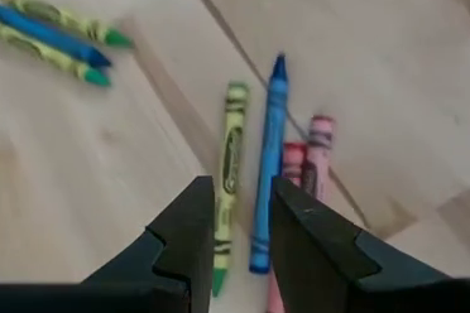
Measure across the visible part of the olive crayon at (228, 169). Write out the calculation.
Real size ≈ 9.3 cm
Edge pixels: (214, 296), (239, 81)
Size in the image = sqrt((239 - 214)^2 + (296 - 81)^2) = 216 px
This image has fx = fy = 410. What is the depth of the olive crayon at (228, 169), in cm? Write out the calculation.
Depth = focal length * real size / size in the image = 410 * 9.3 / 216 = 17.7 cm
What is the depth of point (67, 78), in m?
0.22
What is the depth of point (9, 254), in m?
0.22
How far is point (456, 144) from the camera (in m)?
0.15
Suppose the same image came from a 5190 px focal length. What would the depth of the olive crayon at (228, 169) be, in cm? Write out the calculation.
Depth = focal length * real size / size in the image = 5190 * 9.3 / 216 = 223.5 cm
